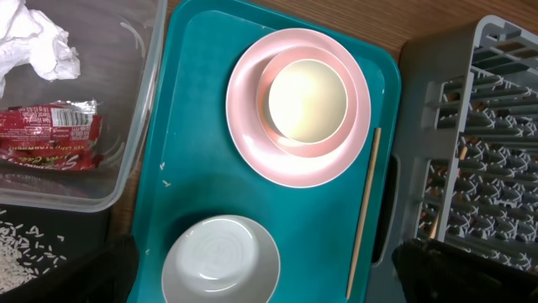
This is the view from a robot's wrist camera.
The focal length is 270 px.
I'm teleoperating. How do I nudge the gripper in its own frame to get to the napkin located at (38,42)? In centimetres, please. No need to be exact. The gripper should go 20 cm to the left, 5 cm up and 18 cm forward.
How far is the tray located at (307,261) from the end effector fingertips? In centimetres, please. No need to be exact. 29 cm from the fingertips.
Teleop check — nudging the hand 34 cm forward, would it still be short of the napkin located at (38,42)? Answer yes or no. no
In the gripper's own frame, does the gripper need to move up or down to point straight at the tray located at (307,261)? In the gripper's frame, the vertical direction toward the tray located at (307,261) is down.
